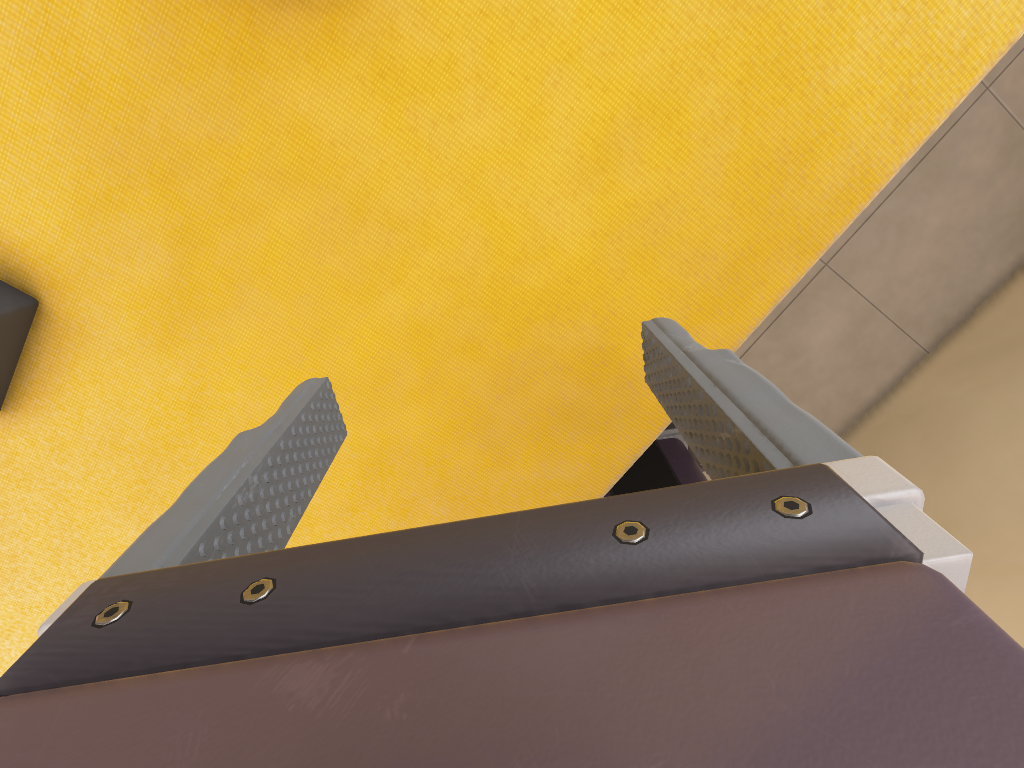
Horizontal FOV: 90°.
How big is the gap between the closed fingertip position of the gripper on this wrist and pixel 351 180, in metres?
0.297

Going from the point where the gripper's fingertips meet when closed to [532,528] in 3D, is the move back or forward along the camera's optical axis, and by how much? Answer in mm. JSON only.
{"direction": "back", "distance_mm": 114}

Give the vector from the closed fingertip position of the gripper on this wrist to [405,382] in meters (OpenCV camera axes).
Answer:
(-0.090, 0.000, 0.291)

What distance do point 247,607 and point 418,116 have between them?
40.0 centimetres

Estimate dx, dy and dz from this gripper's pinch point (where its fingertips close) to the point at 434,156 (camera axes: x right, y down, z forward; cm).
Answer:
(-5.2, -17.6, 21.7)

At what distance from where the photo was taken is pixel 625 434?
507 mm

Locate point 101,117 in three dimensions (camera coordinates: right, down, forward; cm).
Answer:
(-30.5, -19.8, 38.4)

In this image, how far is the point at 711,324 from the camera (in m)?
0.464

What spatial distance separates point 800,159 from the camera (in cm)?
41.2

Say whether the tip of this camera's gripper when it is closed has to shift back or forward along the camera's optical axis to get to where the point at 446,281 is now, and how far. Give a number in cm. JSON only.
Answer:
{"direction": "forward", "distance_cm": 25.6}

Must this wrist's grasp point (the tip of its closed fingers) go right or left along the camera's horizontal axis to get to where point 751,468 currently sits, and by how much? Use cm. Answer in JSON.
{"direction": "right", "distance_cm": 5.5}

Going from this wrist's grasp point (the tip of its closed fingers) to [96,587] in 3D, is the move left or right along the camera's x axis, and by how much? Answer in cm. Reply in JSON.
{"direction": "left", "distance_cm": 5.3}

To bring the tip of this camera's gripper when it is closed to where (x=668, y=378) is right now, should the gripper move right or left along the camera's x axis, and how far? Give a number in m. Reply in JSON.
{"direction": "right", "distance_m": 0.055}

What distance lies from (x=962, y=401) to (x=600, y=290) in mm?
1232

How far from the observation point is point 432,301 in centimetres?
44.8

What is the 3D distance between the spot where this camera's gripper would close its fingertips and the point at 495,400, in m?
0.302

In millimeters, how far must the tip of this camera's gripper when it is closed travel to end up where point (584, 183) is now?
286

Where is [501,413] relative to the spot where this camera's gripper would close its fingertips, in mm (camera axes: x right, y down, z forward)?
(-2, 30, 307)

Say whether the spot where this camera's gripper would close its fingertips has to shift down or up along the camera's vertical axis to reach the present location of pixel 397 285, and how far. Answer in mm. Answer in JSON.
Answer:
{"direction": "up", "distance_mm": 83}

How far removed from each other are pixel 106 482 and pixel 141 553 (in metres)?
0.526
